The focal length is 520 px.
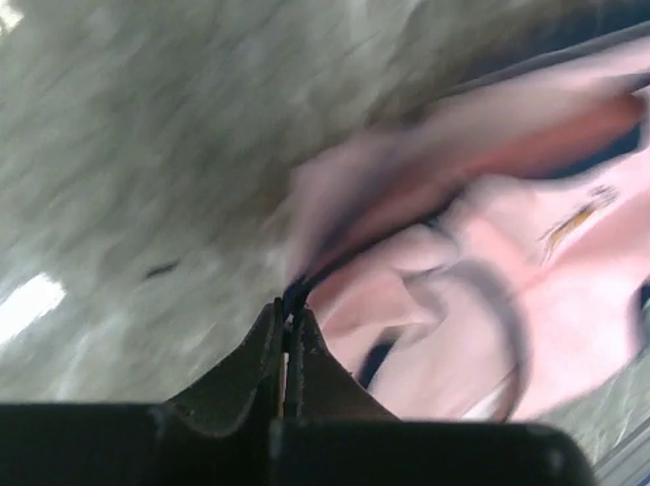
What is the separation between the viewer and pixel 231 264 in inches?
7.05

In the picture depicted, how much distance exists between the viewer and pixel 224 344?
7.49 inches

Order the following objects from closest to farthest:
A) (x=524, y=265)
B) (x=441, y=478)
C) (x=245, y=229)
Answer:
(x=441, y=478) < (x=245, y=229) < (x=524, y=265)

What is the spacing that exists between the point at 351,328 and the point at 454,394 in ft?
0.255

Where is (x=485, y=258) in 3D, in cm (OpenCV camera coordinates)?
(6.6, 0.7, 21.3)

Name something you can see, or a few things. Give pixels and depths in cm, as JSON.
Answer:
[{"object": "underwear", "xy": [526, 265], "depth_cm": 22.6}]

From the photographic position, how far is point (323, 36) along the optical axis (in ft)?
0.535

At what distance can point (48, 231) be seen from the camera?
14.9 cm

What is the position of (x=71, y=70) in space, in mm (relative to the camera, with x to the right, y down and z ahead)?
(-68, -46, 137)

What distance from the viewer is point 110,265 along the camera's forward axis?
0.161m

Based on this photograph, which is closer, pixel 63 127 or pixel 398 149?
pixel 63 127

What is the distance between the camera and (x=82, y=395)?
0.173 meters

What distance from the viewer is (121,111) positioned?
146 mm

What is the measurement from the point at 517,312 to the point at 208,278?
14.4cm

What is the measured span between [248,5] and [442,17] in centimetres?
6.9

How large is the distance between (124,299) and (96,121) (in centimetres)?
5.8

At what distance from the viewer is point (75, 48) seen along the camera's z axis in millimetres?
135

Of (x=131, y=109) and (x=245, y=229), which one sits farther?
(x=245, y=229)
